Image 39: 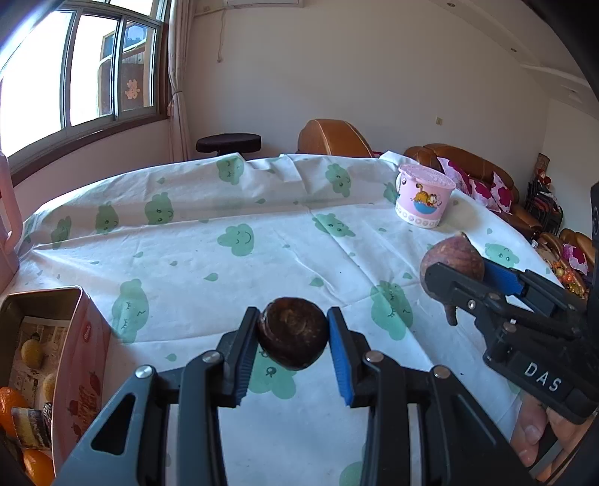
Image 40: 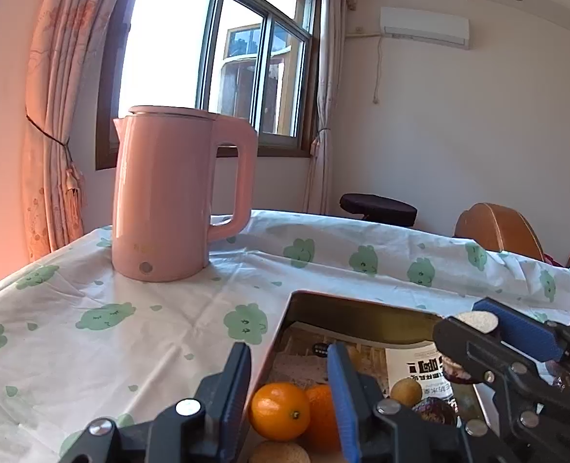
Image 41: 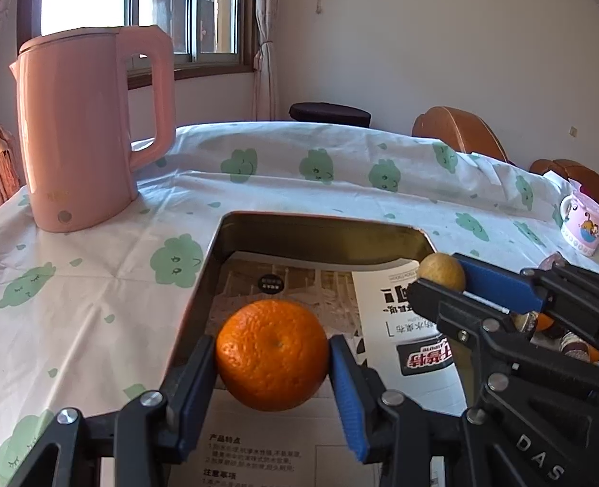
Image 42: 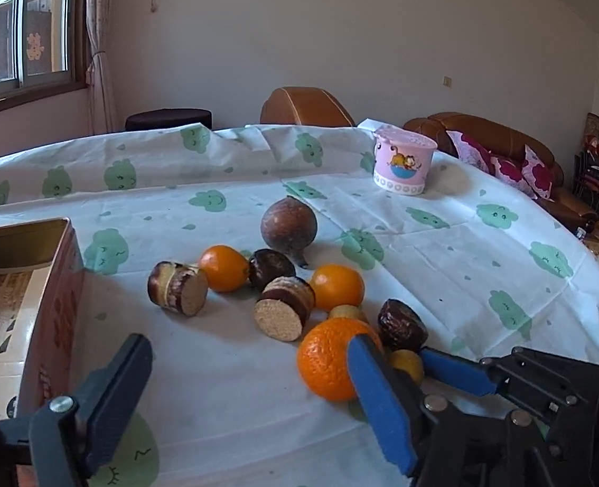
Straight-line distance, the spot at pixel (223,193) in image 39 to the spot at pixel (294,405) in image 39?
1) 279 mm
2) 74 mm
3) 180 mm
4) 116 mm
1
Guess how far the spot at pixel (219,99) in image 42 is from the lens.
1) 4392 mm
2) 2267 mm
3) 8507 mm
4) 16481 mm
2
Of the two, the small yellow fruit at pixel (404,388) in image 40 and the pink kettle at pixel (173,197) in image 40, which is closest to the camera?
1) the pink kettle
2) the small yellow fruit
2
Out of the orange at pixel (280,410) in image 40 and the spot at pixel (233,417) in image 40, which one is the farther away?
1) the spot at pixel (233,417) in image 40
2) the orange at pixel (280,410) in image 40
2
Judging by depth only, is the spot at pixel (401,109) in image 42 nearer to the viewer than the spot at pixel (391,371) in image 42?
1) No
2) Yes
1
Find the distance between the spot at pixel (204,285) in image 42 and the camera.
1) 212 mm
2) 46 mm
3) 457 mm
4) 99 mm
1
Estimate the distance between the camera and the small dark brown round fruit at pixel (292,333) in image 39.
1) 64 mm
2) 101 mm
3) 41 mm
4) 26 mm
2
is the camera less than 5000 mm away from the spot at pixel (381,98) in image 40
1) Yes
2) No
1
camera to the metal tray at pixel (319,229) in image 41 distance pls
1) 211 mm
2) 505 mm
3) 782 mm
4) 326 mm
1
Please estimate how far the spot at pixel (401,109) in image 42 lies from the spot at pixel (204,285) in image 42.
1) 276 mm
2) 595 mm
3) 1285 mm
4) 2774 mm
4
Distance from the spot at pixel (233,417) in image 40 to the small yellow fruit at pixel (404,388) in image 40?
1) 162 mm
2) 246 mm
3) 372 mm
1
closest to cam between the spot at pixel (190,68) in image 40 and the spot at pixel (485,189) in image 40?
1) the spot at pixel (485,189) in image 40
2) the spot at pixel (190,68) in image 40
2
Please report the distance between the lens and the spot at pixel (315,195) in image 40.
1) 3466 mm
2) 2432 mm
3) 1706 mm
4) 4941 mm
2
